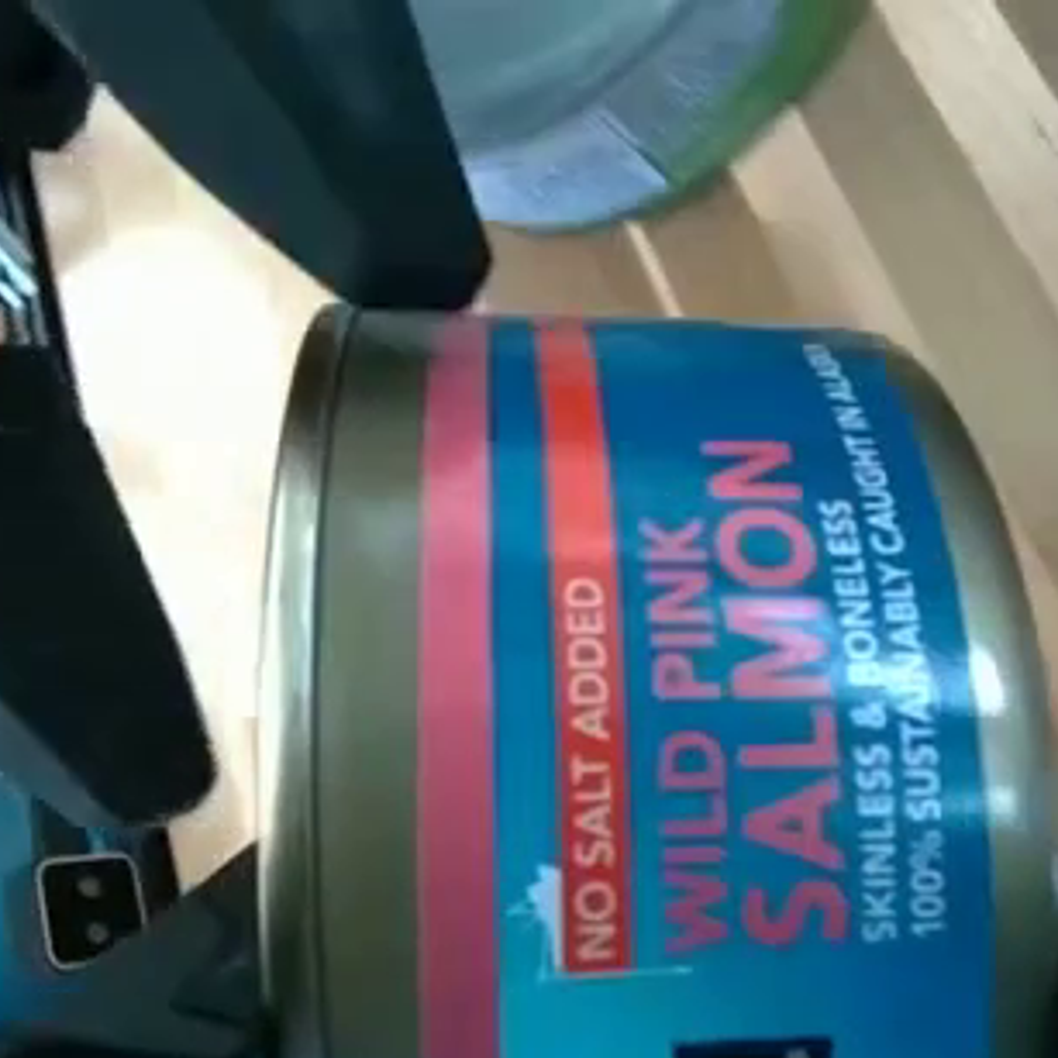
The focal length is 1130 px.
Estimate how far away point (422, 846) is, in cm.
6.2
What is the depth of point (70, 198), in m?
0.561
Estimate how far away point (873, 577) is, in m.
0.067
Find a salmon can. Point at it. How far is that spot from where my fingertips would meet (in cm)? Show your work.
Where the fingertips would meet: pixel (603, 813), depth ≈ 10.9 cm
Salmon can: pixel (663, 908), depth ≈ 6.1 cm
Forward = object depth - fingertip depth = 6.1 - 10.9 = -4.8 cm
Right of the fingertips ≈ -0.1 cm
Down from the fingertips ≈ -0.3 cm
Straight-line distance = √(forward² + right² + down²) = √((-4.8)² + (-0.1)² + (-0.3)²) = 4.8 cm
